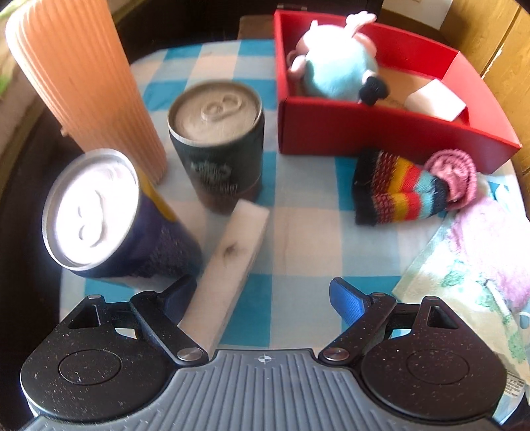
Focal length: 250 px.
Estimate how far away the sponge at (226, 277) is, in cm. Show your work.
True size ≈ 2.2 cm
Edge pixels: (205, 268), (243, 285)
Size in the image = sqrt((243 - 205)^2 + (285 - 268)^2) = 42 px
Distance from the camera = focal length * true size / size in the image = 250 * 2.2 / 42 = 13.1 cm
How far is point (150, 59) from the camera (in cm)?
27.6
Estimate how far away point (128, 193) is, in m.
0.083
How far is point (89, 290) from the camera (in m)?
0.171
